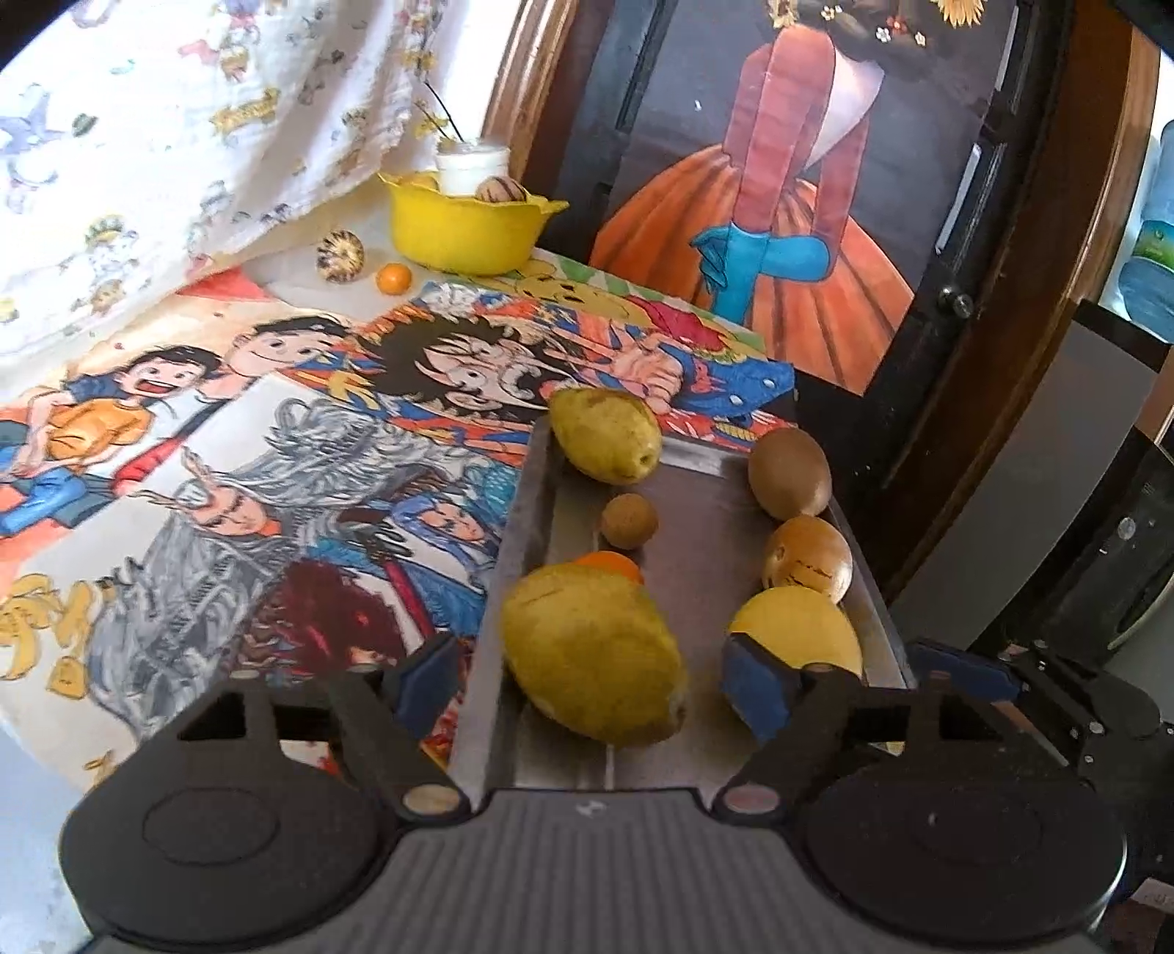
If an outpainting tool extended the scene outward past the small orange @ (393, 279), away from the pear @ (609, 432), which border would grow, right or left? left
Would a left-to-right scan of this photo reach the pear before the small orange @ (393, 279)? no
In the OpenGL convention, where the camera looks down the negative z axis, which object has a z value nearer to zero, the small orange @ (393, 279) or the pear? the pear
